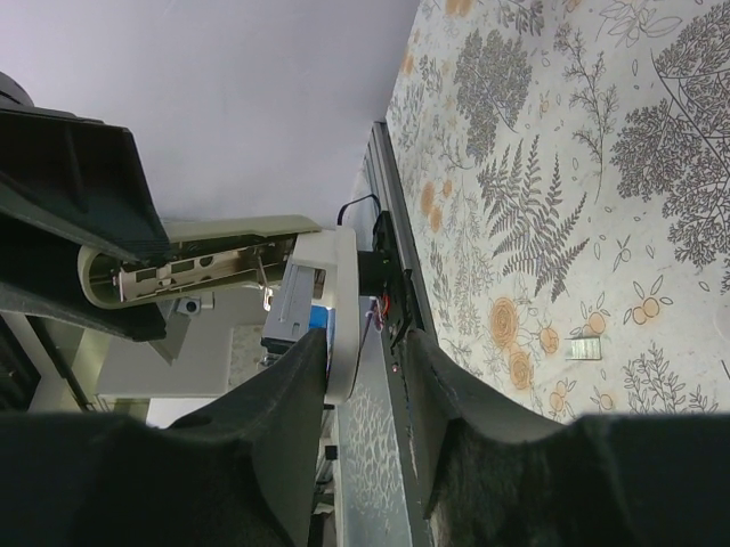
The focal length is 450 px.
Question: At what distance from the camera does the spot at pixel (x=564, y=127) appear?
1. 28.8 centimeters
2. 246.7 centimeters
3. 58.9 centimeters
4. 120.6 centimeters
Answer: 1.

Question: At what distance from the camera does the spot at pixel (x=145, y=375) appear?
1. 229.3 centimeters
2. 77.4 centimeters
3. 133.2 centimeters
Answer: 1.

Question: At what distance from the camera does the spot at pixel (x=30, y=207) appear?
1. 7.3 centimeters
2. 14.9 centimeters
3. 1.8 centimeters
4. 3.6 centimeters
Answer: 2.

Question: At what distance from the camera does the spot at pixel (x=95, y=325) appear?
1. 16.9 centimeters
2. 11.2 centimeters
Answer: 1.

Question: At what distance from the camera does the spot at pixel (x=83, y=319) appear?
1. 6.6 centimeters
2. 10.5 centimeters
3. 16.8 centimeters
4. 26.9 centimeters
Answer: 3.

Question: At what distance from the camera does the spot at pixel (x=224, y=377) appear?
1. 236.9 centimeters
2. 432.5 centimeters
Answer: 1.

